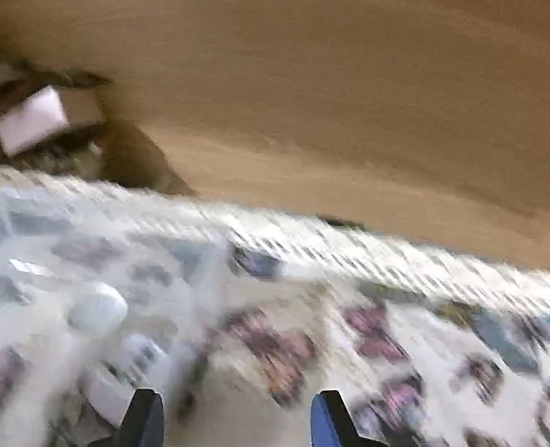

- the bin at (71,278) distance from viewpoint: 11.7in
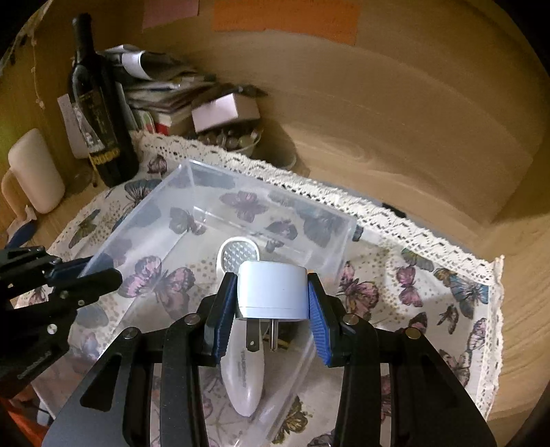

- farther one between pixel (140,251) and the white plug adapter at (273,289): pixel (140,251)
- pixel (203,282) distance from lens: 7.4in
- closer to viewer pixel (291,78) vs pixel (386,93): pixel (386,93)
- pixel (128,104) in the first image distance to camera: 15.5in
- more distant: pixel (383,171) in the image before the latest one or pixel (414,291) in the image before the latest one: pixel (383,171) in the image before the latest one
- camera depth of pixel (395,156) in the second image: 9.7in
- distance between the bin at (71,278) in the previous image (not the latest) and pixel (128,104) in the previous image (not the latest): 7.0in
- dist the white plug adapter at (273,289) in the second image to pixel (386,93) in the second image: 10.2in
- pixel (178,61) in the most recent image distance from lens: 9.8in
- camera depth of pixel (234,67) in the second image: 9.7in
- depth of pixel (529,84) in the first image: 12.4in
